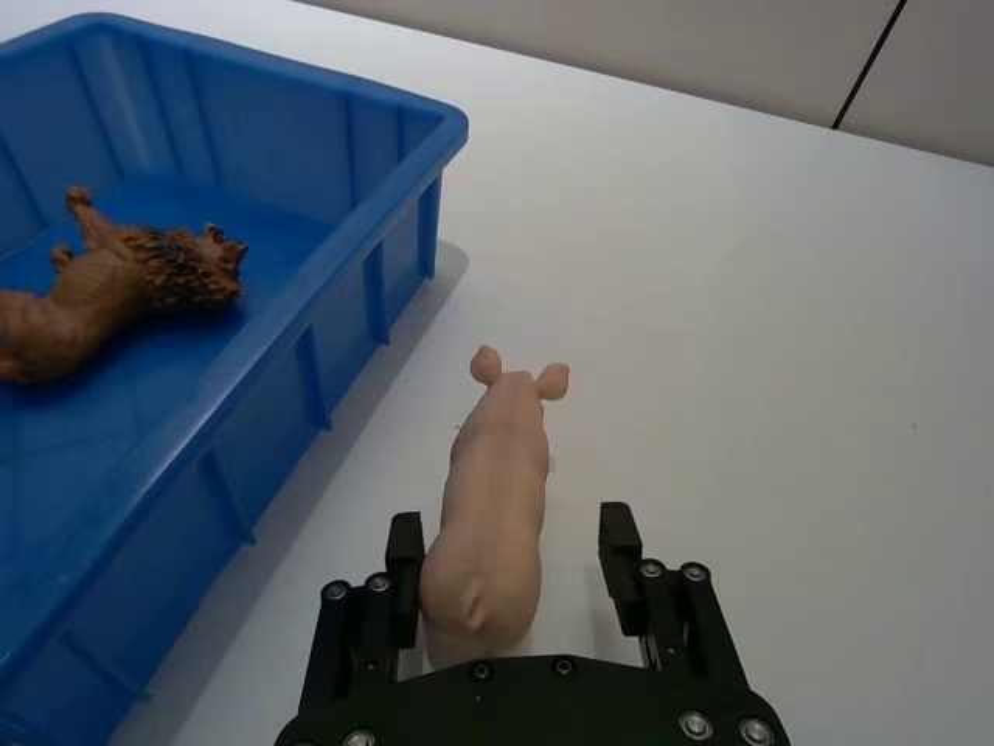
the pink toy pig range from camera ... 132 mm.
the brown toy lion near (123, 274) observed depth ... 218 mm.
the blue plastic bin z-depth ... 121 mm.
